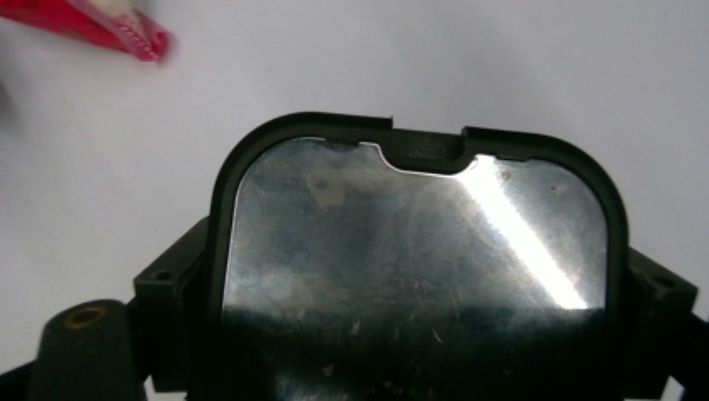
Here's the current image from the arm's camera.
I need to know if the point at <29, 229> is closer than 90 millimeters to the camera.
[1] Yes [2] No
2
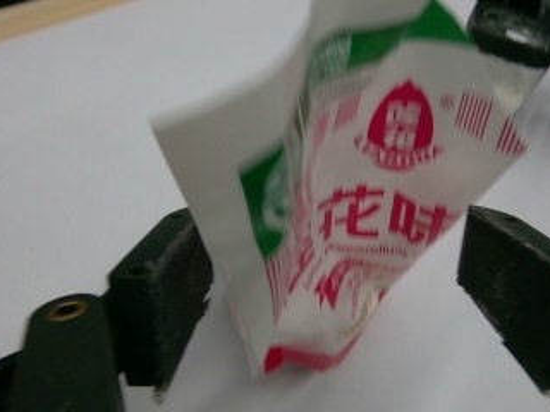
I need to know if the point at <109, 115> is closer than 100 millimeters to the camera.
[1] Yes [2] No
2
